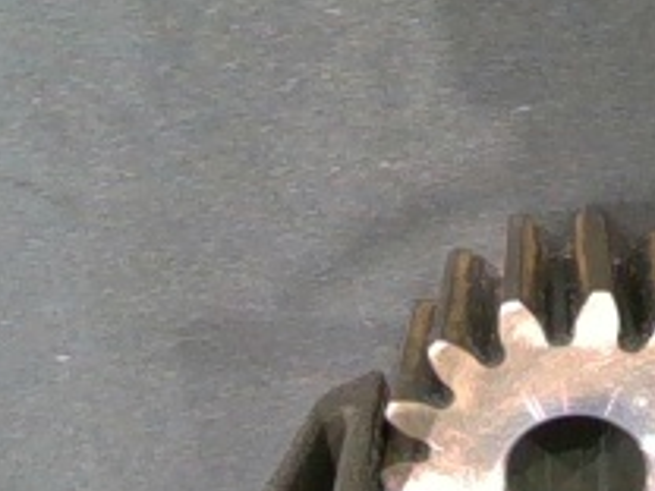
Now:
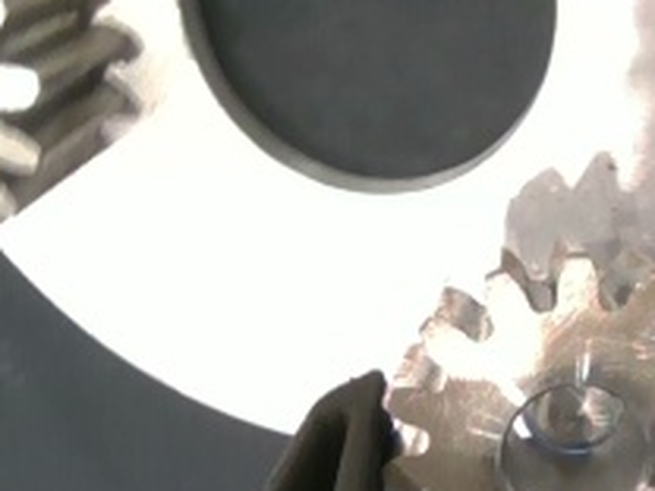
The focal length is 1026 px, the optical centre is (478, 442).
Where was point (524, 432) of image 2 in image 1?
moved
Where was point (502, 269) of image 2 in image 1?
moved
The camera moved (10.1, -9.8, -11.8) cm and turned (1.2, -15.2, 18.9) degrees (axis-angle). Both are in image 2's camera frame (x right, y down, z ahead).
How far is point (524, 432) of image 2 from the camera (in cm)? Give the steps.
Same point in image 1: it moved, so can't triangulate
Depth by eye ≈ 11.5 cm
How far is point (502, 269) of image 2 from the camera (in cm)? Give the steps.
Same point in image 1: it moved, so can't triangulate
Depth by eye ≈ 10.9 cm
